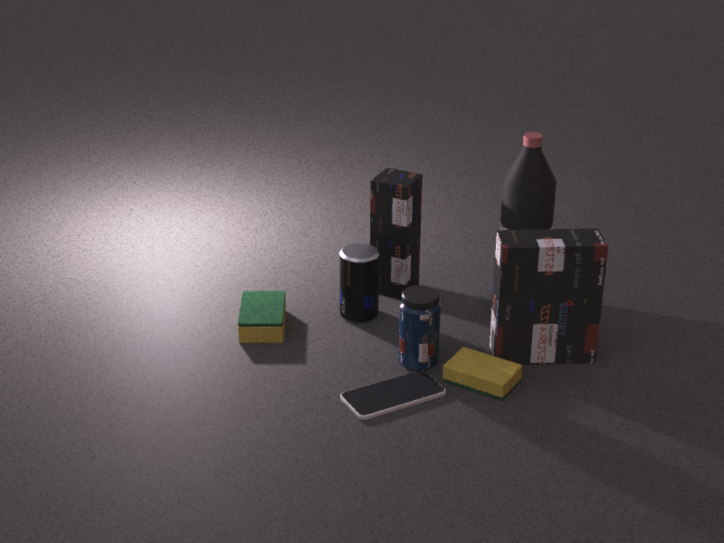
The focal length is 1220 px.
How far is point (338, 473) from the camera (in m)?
1.684
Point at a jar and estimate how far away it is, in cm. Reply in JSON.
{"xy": [419, 328], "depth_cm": 187.8}
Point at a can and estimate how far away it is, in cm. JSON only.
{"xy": [358, 282], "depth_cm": 201.4}
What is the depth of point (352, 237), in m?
2.348
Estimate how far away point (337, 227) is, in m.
2.388
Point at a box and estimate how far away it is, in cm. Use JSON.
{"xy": [547, 295], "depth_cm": 188.3}
